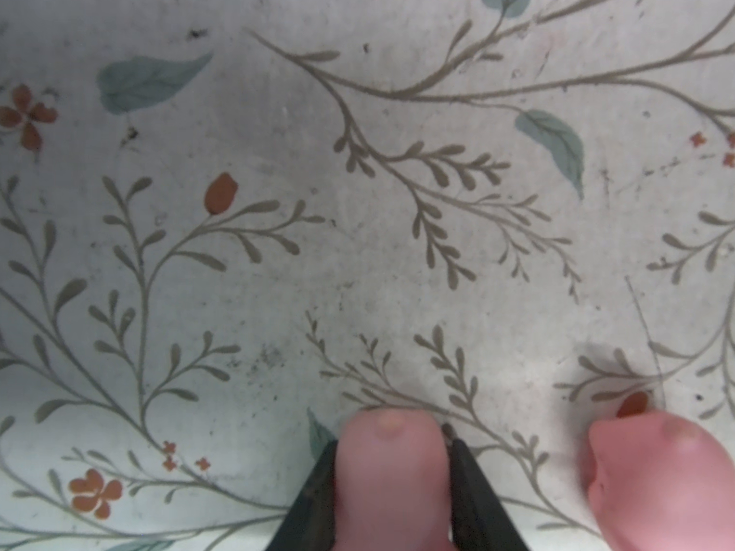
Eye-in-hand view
<question>Need depth of pixel (478, 449) from the camera.
(1) 20.7 inches
(2) 6.7 inches
(3) 3.8 inches
(4) 11.8 inches</question>
<answer>3</answer>
<question>Estimate the camera's range to the pink pig located at (390, 480).
(1) 2.9 inches
(2) 1.4 inches</question>
<answer>1</answer>
<question>If I'm looking through this camera, how far away is pixel (665, 523)?
(1) 2.8 inches
(2) 9.6 inches
(3) 4.2 inches
(4) 6.3 inches</question>
<answer>1</answer>
<question>If I'm looking through this camera, how far away is pixel (249, 465)?
(1) 4.1 inches
(2) 8.9 inches
(3) 1.9 inches</question>
<answer>1</answer>
